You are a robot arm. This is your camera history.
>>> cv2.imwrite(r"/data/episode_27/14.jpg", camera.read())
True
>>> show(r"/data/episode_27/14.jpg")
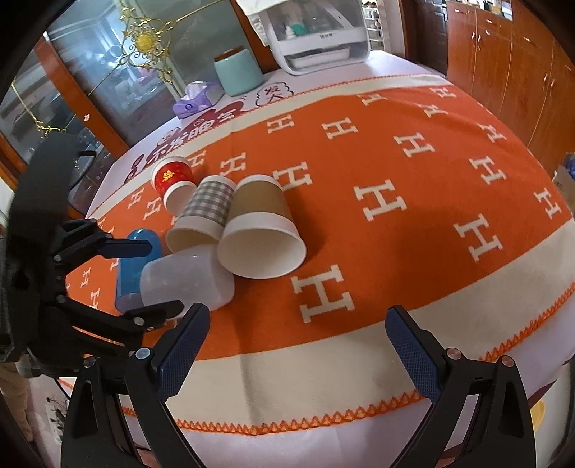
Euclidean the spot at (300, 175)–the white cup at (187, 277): 7.3 in.
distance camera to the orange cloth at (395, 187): 9.0 in.
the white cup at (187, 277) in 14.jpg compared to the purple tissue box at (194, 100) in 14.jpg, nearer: The white cup.
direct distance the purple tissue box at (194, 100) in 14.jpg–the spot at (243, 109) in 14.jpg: 8.3 in.
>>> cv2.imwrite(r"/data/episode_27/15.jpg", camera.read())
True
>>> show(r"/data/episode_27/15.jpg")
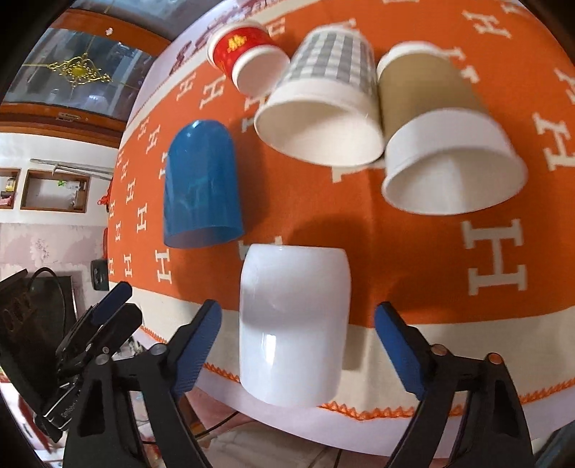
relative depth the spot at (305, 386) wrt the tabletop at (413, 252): -0.8 in.
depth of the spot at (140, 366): 2.4 in.
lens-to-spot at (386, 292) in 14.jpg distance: 7.2 in.
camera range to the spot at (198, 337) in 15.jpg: 3.4 in.
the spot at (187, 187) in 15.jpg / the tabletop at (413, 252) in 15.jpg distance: 6.4 in.
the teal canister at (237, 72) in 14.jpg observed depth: 17.1 in.
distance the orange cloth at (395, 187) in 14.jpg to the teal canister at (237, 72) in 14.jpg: 20.6 in.
